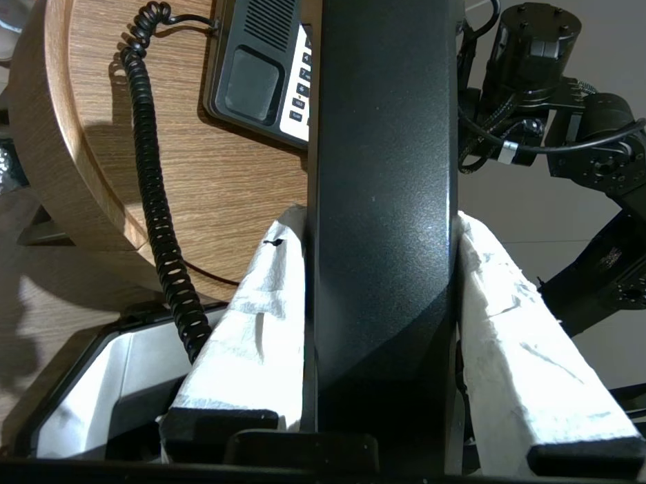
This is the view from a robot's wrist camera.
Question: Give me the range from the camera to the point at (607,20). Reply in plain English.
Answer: It's 757mm away.

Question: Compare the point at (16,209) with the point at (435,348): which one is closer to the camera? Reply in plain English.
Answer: The point at (435,348) is nearer the lens.

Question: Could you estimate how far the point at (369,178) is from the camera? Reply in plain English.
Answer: Roughly 97mm.

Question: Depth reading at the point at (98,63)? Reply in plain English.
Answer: I'd say 344mm.

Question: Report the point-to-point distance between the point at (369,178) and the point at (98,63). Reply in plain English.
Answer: I get 330mm.

